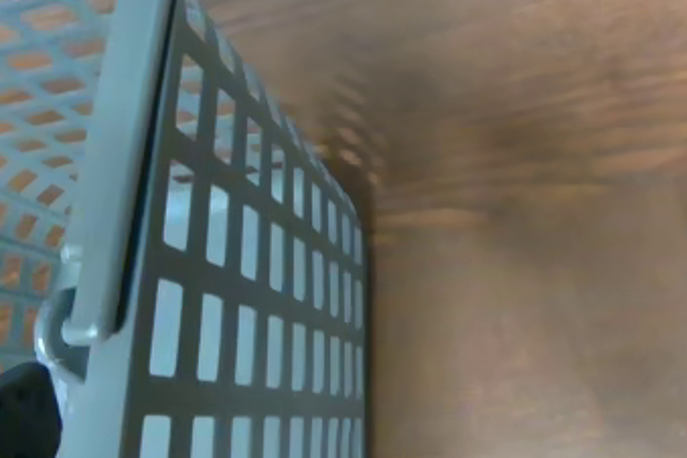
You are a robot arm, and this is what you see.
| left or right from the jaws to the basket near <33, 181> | Left |
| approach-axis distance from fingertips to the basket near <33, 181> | 0.31 metres |
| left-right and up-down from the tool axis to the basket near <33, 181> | 0.23 metres left / 0.12 metres down |
